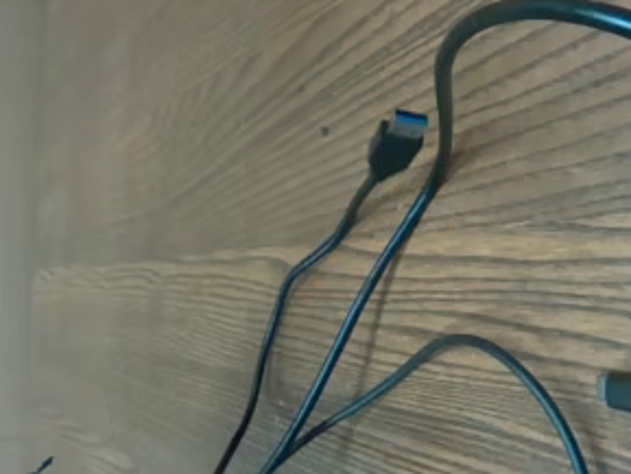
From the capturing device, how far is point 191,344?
0.493 metres

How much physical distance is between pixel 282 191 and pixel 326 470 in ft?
0.495

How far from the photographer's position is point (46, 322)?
0.903 metres

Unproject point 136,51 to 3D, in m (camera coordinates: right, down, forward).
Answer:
(-0.156, -0.163, 0.649)

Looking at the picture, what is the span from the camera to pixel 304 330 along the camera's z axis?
0.366 metres

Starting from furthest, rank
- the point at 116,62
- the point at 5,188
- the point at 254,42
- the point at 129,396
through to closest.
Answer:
1. the point at 5,188
2. the point at 116,62
3. the point at 129,396
4. the point at 254,42

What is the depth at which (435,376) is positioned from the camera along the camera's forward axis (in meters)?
0.276

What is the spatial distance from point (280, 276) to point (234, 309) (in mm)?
60

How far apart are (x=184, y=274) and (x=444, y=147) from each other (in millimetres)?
285

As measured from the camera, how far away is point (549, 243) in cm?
23.2

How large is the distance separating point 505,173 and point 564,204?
0.031 metres

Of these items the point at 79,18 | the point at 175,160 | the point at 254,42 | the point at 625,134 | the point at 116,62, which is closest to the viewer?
the point at 625,134

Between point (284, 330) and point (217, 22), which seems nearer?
point (284, 330)

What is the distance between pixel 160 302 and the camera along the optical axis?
0.551 m

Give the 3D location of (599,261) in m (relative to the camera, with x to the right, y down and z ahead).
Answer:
(0.089, 0.008, 0.214)

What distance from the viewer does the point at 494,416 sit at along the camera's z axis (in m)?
0.248

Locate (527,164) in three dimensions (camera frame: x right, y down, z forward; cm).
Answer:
(7.4, -2.5, 24.4)

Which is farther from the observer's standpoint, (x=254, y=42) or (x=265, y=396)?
(x=254, y=42)

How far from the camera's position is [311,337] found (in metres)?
0.359

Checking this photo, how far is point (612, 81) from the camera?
21.6cm

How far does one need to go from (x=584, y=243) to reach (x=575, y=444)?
0.210 feet

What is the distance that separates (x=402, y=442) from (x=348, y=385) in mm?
45

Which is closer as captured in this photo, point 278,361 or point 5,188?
point 278,361
